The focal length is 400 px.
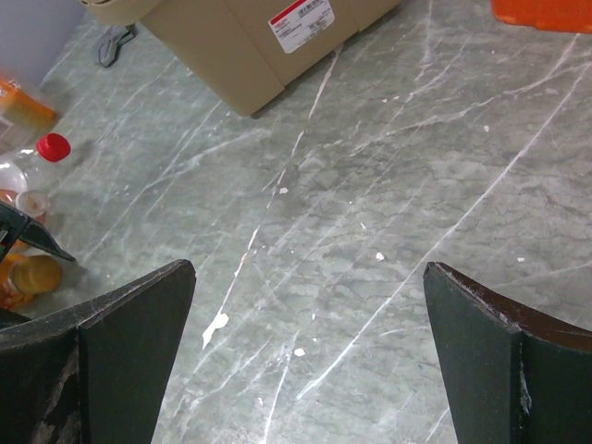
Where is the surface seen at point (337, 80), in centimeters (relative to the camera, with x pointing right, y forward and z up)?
(4.1, 38.9, 13.9)

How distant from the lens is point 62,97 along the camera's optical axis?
60.6 cm

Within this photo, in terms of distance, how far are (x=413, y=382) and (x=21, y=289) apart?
0.40 m

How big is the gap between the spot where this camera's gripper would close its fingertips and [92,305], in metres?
0.07

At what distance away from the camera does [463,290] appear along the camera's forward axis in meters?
0.11

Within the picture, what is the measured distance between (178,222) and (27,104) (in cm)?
31.8

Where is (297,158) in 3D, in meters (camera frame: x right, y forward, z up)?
(0.002, 0.374, 0.059)

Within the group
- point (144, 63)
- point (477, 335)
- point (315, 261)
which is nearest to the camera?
point (477, 335)

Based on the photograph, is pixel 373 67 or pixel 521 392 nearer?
pixel 521 392

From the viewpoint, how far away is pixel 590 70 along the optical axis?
0.930 feet

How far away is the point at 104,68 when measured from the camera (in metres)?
0.58

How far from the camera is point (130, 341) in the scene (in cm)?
10.5

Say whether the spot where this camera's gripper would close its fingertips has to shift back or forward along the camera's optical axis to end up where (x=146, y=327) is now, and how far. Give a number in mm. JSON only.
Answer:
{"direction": "back", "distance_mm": 36}

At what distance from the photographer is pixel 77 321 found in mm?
91

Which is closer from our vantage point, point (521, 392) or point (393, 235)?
point (521, 392)

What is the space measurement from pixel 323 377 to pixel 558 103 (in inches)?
10.59

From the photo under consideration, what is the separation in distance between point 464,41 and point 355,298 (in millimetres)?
244

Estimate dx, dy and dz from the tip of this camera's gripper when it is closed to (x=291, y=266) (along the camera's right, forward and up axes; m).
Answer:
(-0.008, 0.186, -0.019)

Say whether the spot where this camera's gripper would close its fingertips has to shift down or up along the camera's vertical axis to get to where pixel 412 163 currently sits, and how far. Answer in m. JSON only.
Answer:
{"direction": "up", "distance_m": 0.066}

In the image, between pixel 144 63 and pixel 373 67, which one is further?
pixel 144 63

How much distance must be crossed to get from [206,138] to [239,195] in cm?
9.1

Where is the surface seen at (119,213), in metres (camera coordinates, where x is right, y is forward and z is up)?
(-0.193, 0.455, 0.010)

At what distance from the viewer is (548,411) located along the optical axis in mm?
65

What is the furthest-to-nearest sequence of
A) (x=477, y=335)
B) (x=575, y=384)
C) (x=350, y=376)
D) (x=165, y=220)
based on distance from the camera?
(x=165, y=220)
(x=350, y=376)
(x=477, y=335)
(x=575, y=384)

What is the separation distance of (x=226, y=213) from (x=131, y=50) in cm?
33.5

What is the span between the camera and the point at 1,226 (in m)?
0.38

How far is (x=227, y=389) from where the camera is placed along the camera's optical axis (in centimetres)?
32.1
